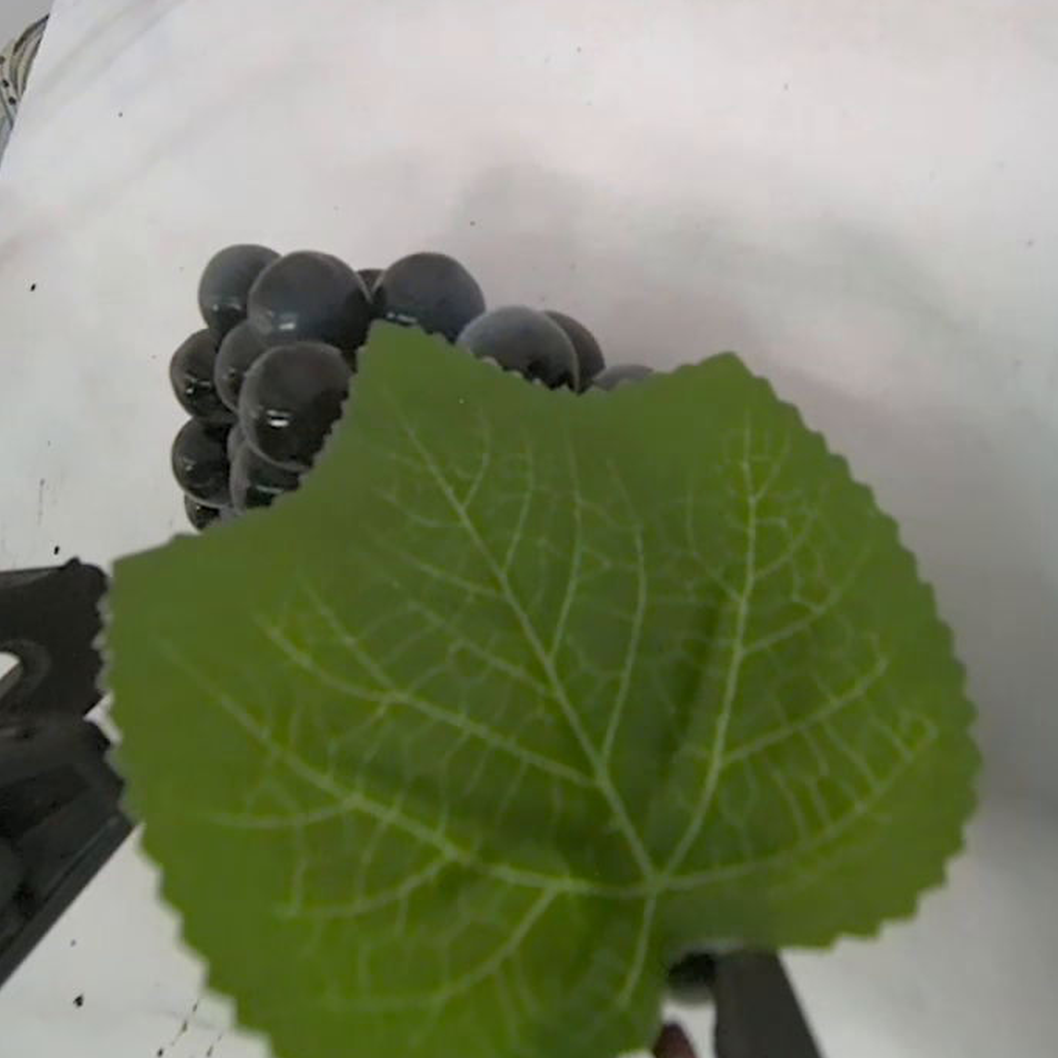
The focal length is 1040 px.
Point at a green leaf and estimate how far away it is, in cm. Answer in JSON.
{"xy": [543, 715], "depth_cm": 8.0}
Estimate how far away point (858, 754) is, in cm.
8.5
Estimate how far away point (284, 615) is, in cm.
8.3
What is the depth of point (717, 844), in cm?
7.8
